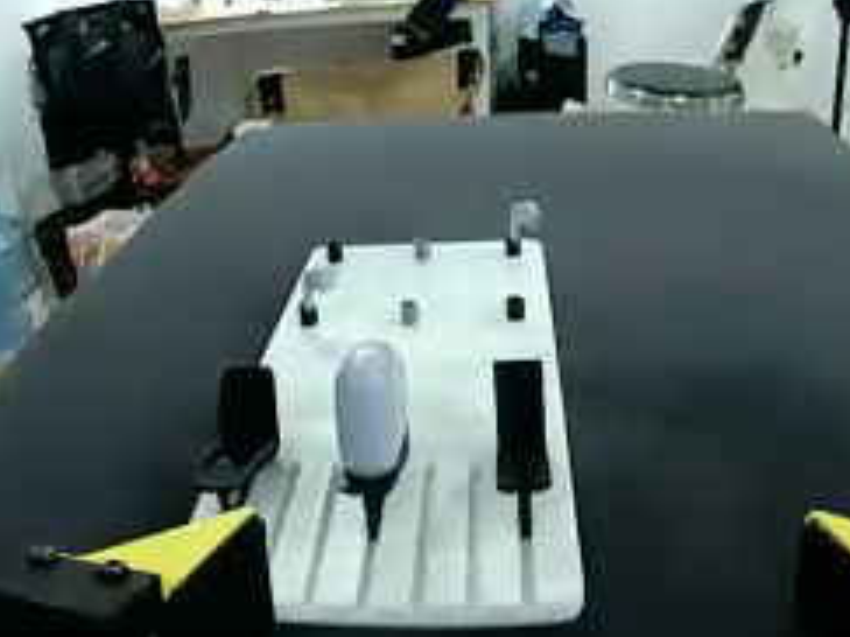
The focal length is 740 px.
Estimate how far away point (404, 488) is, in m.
0.293
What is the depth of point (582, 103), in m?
2.721
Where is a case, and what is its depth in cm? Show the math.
Pixel: (376, 414)
Endpoints: (370, 341), (370, 491)
Size in the image = 491 - 341 = 150 px
Physical size ≈ 5.8 cm
Depth = focal length · physical size / size in the image = 740 · 5.8 / 150 = 28.6 cm
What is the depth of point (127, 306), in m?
0.446
